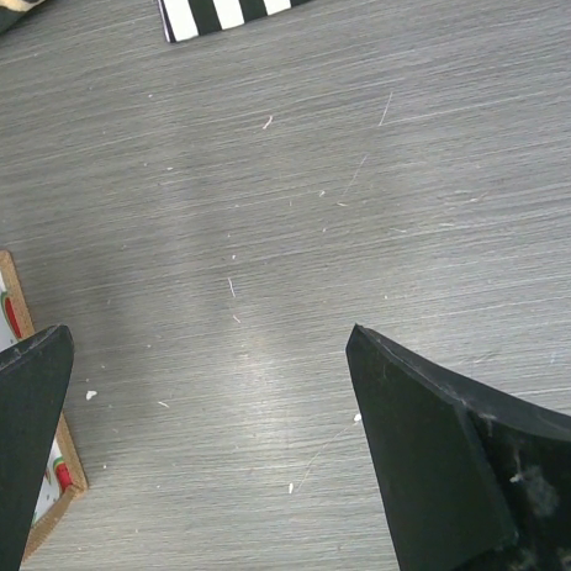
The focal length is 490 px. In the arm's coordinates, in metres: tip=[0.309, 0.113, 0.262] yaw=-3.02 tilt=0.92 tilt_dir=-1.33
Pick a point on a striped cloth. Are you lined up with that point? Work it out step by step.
Striped cloth: at (199, 6)
Going straight down, the gripper lands at: (260, 313)
Error right in the image ≈ -0.047 m
Error up in the image ≈ 0.245 m
Image right, in the arm's axes = (cos(yaw), sin(yaw)) = (cos(-3.02), sin(-3.02)) = (-0.993, -0.121)
Image up, in the arm's axes = (-sin(yaw), cos(yaw)) = (0.121, -0.993)
Move = error right · image right + error up · image up = -0.047 · (-0.993, -0.121) + 0.245 · (0.121, -0.993) = (0.076, -0.238) m
New position = tip + move = (0.309, 0.113) + (0.076, -0.238) = (0.385, -0.125) m
Length of the move = √(0.076² + (-0.238)²) = 0.250 m
Lined up (within 0.02 m)? 0.250 ≥ 0.02, so no
